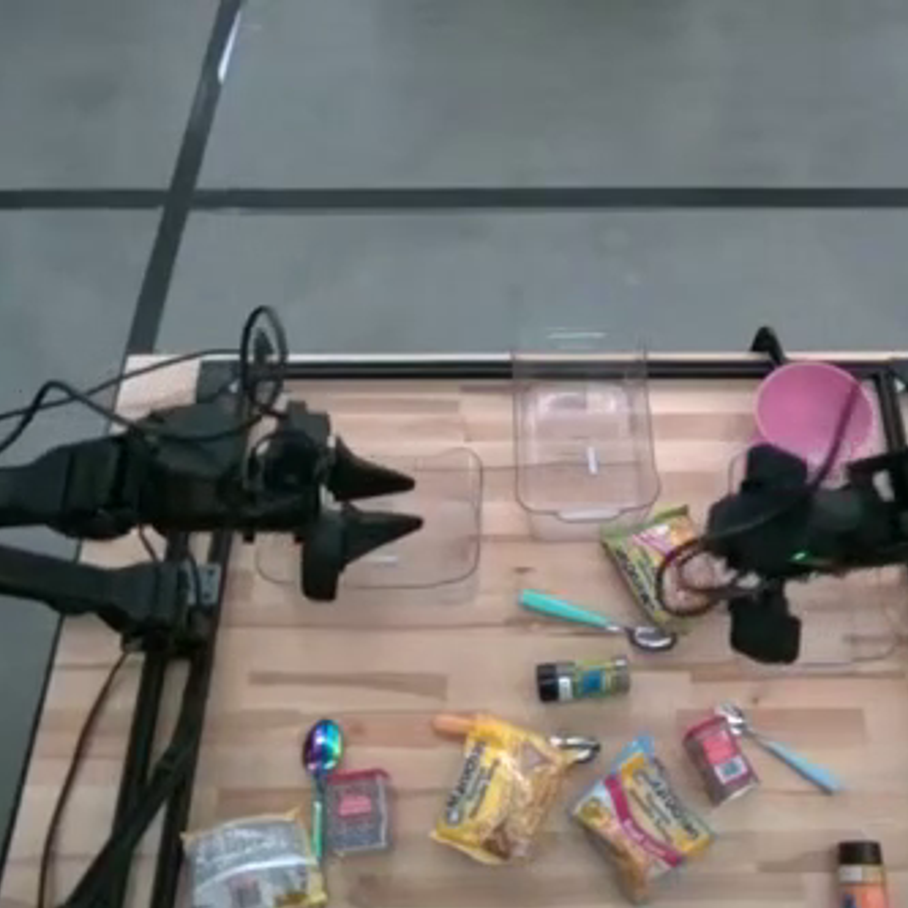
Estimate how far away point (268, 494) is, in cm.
68.3
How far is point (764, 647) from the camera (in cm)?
71.6
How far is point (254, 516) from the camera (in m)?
0.691
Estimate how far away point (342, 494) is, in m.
0.775
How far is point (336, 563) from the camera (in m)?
0.655
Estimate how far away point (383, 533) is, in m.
0.718
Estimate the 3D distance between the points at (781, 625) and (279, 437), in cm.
43.8
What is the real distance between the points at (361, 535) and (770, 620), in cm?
34.6
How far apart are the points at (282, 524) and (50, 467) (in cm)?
17.9
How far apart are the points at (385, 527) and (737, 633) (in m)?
0.304
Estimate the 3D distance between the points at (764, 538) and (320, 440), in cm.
34.3
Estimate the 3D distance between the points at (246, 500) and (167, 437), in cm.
9.2
